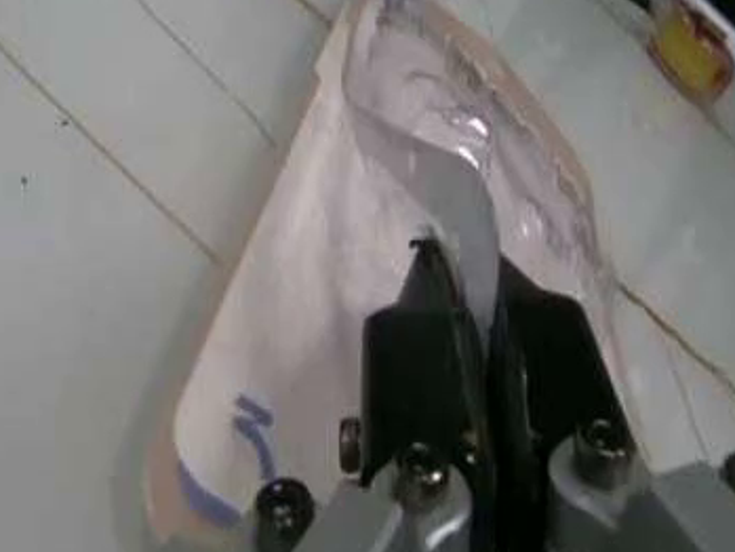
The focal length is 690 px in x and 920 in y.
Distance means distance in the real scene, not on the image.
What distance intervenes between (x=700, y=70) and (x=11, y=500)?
0.45 meters

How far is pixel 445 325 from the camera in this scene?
11.2 cm

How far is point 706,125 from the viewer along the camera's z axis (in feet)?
1.42

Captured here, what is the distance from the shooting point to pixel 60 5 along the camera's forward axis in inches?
6.19

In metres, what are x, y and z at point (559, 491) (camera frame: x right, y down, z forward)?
(0.025, 0.021, 0.089)

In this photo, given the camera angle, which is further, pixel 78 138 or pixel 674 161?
pixel 674 161

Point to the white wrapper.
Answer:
[413, 190]

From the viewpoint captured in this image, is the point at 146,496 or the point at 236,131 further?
the point at 236,131

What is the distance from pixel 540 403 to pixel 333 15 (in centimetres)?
15.5

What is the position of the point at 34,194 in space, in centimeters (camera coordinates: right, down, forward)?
(-6.1, -1.1, 12.6)

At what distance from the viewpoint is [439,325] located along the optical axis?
11.2cm

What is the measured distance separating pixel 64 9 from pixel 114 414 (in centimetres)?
8.2

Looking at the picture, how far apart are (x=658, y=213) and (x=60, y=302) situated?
25.7cm

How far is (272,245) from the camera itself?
14.6cm

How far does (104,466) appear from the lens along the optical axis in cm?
10.6

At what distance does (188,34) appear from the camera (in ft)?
0.58

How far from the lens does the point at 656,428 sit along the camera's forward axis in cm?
20.1

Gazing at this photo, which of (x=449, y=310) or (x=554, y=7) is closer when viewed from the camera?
(x=449, y=310)
